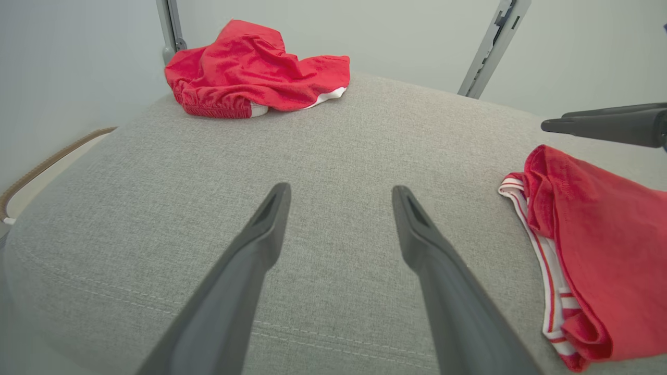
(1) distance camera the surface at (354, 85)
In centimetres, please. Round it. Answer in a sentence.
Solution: Along the camera's viewing axis, the surface at (354, 85) is 43 centimetres out.
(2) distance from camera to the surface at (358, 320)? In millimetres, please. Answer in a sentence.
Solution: The z-distance from the camera to the surface at (358, 320) is 186 millimetres.
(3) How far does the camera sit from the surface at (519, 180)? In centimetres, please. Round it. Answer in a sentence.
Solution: From the viewpoint of this photo, the surface at (519, 180) is 27 centimetres away.
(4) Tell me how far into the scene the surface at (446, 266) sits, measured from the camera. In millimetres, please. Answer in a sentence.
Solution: From where the picture was taken, the surface at (446, 266) is about 67 millimetres away.
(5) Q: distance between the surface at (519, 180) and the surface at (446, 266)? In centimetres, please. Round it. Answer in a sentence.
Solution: The estimated distance from the surface at (446, 266) to the surface at (519, 180) is 27 centimetres.
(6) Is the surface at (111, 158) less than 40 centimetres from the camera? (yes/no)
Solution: yes
